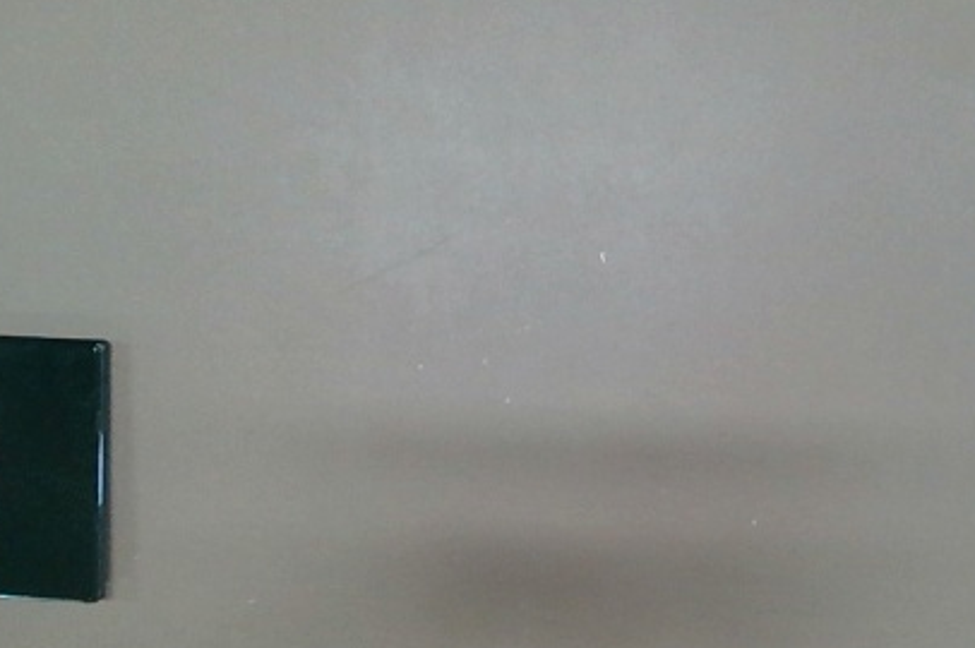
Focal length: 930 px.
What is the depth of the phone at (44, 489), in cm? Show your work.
Actual span ≈ 15.6 cm
Edge pixels: (43, 595), (47, 339)
Span in the image = √((47 - 43)² + (595 - 339)²) = 256 px
Distance = focal length × actual span / span in the image = 930 × 15.6 / 256 = 56.7 cm
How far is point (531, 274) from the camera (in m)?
0.542
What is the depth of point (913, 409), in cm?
54.6
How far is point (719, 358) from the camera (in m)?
0.545
